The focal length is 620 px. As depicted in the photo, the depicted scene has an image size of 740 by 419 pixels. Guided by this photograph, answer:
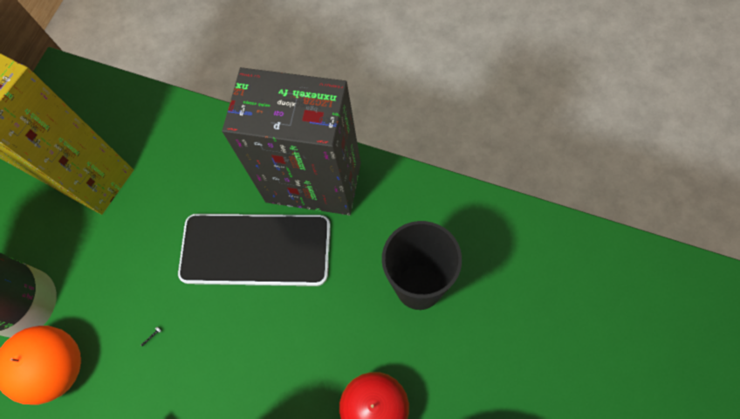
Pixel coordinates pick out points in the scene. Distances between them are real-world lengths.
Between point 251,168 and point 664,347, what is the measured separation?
44.6 cm

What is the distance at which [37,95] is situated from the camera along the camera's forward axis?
1.772ft

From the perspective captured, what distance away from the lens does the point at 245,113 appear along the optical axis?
0.535 meters

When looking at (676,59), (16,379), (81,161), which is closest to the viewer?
(16,379)

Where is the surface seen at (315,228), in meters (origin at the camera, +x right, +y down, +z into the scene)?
(-0.059, 0.020, 0.675)

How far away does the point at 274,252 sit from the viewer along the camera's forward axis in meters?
0.668

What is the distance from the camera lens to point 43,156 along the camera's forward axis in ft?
1.901

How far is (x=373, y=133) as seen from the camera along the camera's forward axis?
5.495 ft

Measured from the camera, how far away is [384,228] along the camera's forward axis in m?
0.680

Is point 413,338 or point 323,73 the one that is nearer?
point 413,338

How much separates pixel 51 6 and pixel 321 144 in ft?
5.548

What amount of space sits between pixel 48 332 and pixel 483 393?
431 millimetres

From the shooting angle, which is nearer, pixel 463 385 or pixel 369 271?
pixel 463 385

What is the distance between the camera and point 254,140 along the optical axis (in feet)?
1.763

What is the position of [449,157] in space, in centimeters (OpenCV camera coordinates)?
(21.0, -13.7, 163.9)

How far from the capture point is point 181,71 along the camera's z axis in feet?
5.829

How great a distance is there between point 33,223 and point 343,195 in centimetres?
36.3
